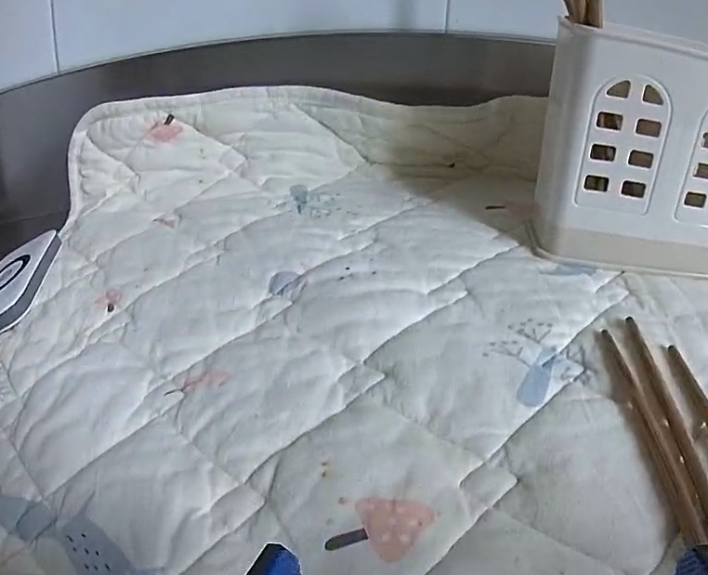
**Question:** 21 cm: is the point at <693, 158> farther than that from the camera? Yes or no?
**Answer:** yes

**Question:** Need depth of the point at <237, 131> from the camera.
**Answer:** 43 cm

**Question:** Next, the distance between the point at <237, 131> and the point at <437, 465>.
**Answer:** 32 cm

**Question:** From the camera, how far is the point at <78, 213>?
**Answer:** 44 cm

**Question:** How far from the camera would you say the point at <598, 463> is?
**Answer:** 20 cm

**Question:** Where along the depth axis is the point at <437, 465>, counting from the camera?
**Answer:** 20 cm

